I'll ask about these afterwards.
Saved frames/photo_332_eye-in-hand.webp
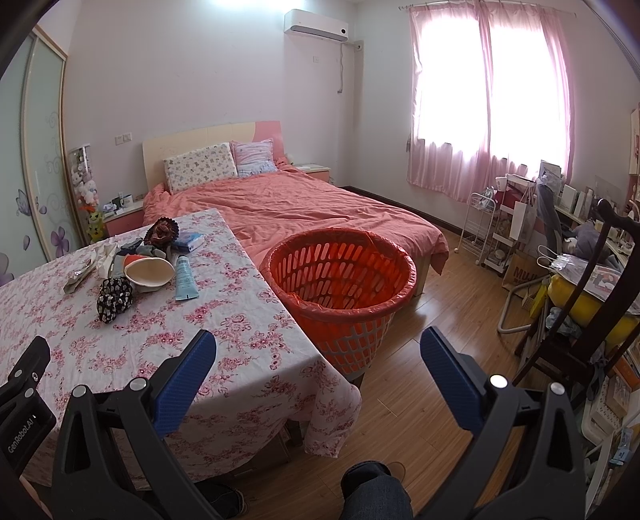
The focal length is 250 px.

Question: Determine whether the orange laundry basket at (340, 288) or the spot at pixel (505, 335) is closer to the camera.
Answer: The orange laundry basket at (340, 288) is closer.

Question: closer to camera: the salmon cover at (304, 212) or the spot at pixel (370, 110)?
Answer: The salmon cover at (304, 212) is closer to the camera.

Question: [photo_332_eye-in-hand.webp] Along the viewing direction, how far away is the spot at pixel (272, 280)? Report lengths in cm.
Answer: Looks like 38.5 centimeters.

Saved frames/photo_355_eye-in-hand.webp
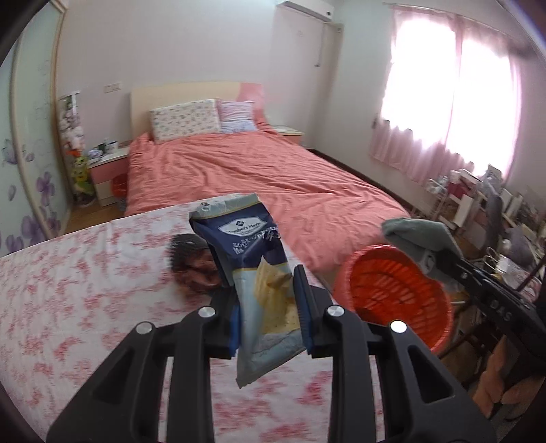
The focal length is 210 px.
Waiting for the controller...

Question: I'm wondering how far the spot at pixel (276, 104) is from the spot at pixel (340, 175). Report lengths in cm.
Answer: About 163.3 centimeters, straight-line.

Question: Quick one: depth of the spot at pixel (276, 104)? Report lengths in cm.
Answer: It's 243.7 centimeters away.

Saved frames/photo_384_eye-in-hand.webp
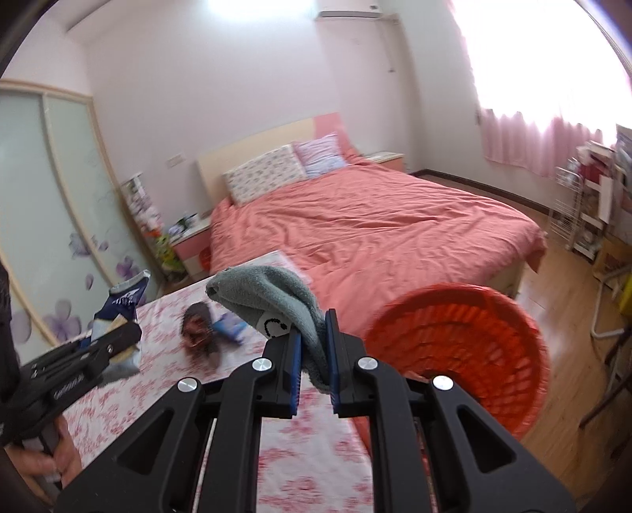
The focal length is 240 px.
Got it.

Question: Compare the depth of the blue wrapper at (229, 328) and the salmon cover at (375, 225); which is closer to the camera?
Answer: The blue wrapper is closest.

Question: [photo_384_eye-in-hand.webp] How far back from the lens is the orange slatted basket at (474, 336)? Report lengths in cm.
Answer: Close to 33.1 centimeters.

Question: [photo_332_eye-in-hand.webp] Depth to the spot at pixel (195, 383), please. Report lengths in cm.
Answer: Roughly 8.4 centimeters.

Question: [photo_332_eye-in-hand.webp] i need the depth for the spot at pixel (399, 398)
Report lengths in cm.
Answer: 88.3 centimeters from the camera.

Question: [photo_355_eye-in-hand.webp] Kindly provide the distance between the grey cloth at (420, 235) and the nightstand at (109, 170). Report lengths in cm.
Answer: Estimated: 206.0 centimeters.

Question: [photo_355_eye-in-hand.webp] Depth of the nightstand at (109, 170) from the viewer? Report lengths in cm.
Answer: Depth: 140.4 centimeters.

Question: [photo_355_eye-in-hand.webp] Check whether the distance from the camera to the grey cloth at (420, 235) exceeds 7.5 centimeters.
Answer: yes

